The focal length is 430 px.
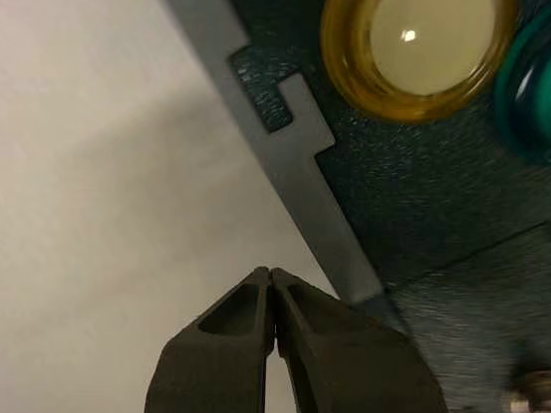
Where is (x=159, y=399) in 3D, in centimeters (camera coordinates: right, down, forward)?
(-1.9, 3.1, 6.9)

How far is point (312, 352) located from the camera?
81mm

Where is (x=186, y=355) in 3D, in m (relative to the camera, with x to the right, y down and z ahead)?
(-0.016, 0.028, 0.078)

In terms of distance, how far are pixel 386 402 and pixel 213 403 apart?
0.03m

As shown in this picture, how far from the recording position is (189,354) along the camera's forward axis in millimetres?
79

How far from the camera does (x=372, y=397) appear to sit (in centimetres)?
7.1

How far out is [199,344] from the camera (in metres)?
0.08

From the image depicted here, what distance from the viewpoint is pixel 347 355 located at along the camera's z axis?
8.0 centimetres

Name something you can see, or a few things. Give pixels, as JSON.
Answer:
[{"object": "yellow button", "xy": [421, 34]}]

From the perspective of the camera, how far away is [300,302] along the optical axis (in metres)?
0.11

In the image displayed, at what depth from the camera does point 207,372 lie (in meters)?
0.07

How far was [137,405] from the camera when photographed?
0.23 meters
